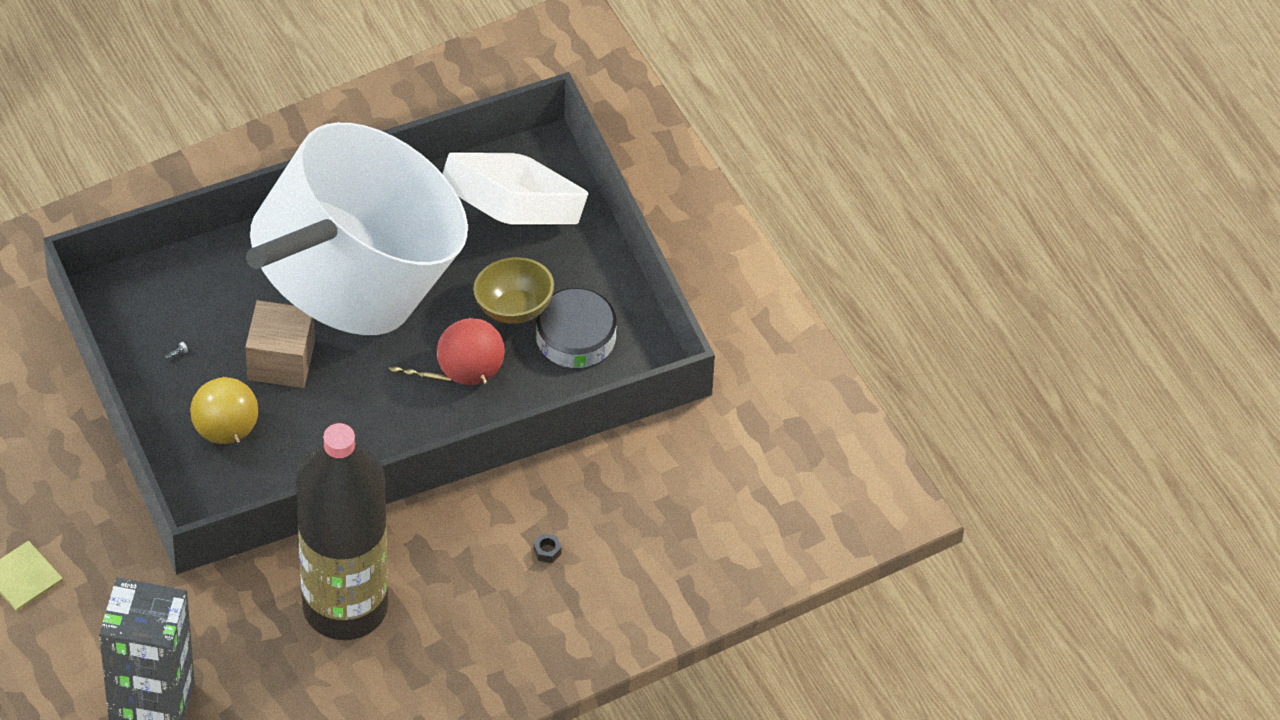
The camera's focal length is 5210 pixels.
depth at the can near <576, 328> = 5.50 m
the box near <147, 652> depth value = 5.11 m
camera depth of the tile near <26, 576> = 5.34 m
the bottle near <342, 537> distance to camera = 5.15 m
